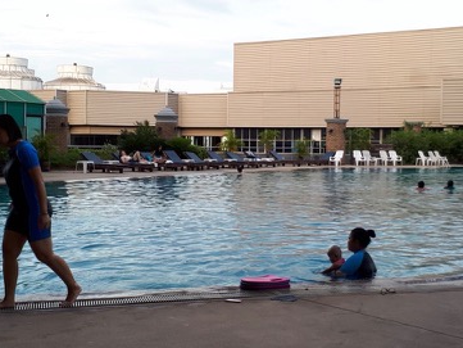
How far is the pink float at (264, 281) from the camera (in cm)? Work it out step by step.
Opposite edges: (239, 284), (290, 281)
Actual size ≈ 41.0 cm
Size in the image = √((290 − 239)² + (284 − 281)²) = 51 px
Focal length ≈ 810 px
Depth = focal length × actual size ÷ size in the image = 810 × 41.0 ÷ 51 = 651.2 cm
